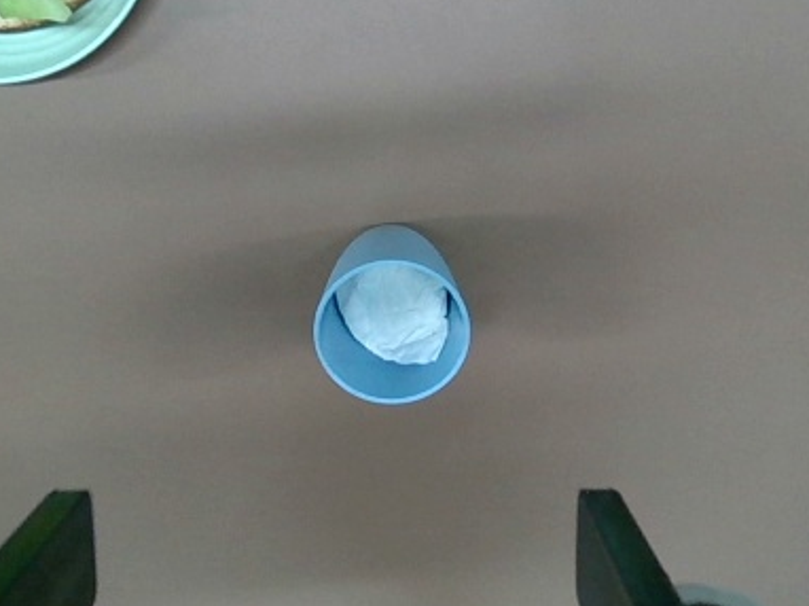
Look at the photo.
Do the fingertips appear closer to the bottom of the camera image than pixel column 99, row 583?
no
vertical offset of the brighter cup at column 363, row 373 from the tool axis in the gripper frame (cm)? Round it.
6 centimetres down
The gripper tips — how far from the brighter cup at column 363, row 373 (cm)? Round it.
28 centimetres
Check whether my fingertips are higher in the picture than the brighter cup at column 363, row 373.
no
